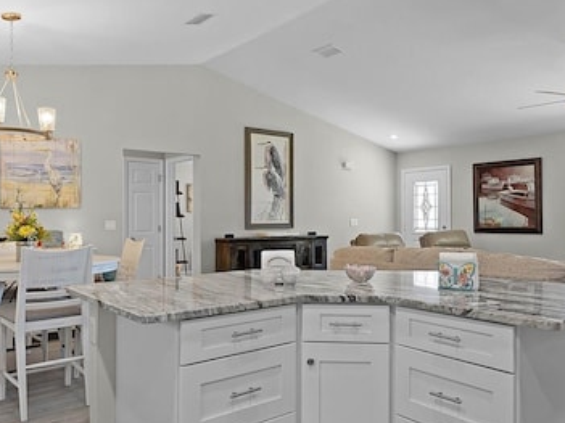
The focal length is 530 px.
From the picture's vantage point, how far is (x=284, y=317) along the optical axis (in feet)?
7.18

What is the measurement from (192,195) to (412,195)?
154 inches

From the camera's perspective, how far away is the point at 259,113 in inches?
294

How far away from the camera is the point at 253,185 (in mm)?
7363

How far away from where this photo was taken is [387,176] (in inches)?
357

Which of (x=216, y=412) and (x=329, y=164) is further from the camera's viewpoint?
(x=329, y=164)

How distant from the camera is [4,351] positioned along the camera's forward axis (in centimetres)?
378

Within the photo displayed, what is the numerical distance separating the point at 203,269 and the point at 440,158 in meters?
4.28

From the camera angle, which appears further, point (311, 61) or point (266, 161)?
point (266, 161)

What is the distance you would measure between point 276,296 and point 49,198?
4.37m

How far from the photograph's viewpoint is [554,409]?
1878 mm

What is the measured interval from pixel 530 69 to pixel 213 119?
3860 mm

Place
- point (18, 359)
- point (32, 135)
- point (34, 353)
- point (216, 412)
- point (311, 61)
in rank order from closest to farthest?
1. point (216, 412)
2. point (18, 359)
3. point (32, 135)
4. point (34, 353)
5. point (311, 61)

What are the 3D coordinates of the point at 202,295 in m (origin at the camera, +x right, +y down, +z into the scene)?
(-0.34, 0.36, 2.26)

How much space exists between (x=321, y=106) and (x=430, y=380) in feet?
19.6

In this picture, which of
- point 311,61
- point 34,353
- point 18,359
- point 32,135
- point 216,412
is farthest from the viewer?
point 311,61

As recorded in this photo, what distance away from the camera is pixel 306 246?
7.53 m

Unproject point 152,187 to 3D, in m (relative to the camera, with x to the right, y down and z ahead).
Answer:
(-1.69, -0.31, 7.09)

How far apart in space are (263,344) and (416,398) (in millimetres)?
647

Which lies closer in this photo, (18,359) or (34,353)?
(18,359)

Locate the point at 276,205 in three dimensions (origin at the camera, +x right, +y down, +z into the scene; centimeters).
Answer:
(-8, -9, 759)

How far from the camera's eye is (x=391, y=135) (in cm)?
829

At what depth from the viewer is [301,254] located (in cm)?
749
